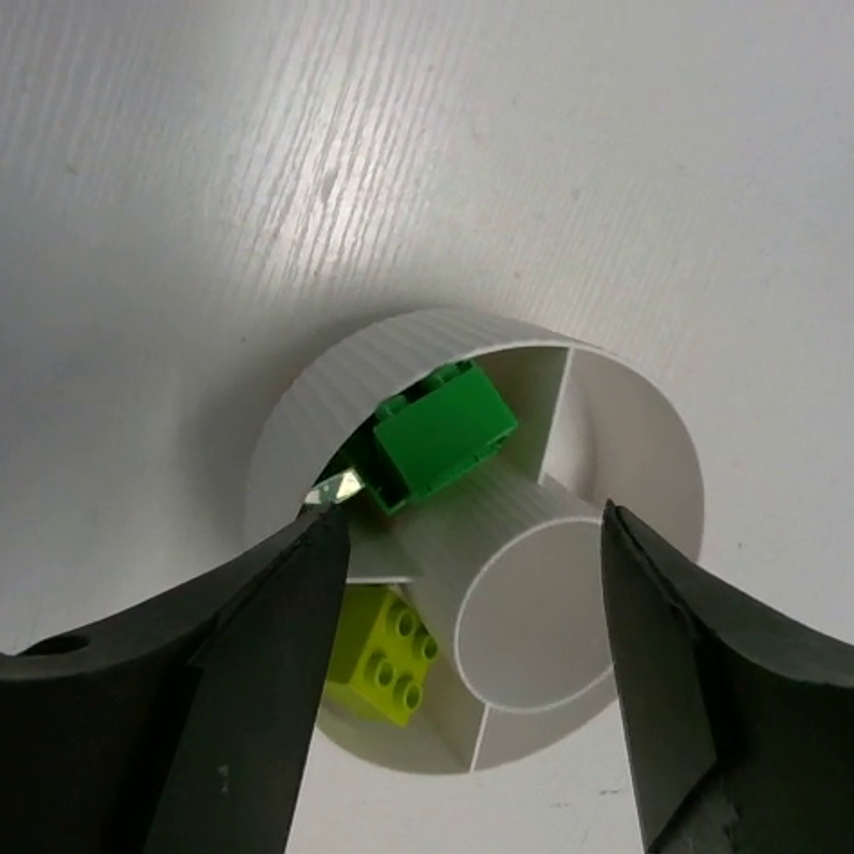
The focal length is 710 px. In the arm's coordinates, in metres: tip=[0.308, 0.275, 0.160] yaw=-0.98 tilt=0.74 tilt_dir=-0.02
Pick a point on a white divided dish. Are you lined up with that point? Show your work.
White divided dish: pixel (524, 569)
Spot straight below the gripper: (421, 479)
Error right in the image ≈ 0.036 m
Error up in the image ≈ -0.038 m
Image right, in the arm's axes = (cos(yaw), sin(yaw)) = (cos(-0.98), sin(-0.98)) = (0.557, -0.830)
Image up, in the arm's axes = (-sin(yaw), cos(yaw)) = (0.830, 0.557)
Move = error right × image right + error up × image up = 0.036 × (0.557, -0.830) + (-0.038) × (0.830, 0.557) = (-0.011, -0.051) m
New position = tip + move = (0.308, 0.275) + (-0.011, -0.051) = (0.297, 0.224) m
Length of the move = √((-0.011)² + (-0.051)²) = 0.052 m
Lined up (within 0.02 m)? 0.052 ≥ 0.02, so no
